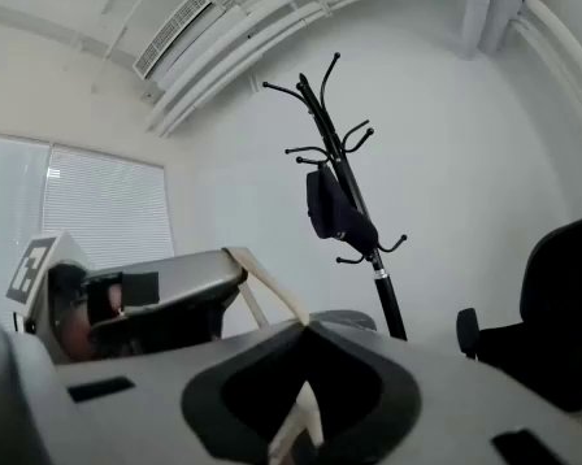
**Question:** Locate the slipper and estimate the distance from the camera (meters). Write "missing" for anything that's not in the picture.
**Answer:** missing

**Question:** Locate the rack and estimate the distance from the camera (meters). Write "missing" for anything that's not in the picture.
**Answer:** column 383, row 298, 0.53 m

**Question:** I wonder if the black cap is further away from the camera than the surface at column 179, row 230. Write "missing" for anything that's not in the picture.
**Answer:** no

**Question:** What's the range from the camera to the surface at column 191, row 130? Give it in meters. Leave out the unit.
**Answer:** 2.08

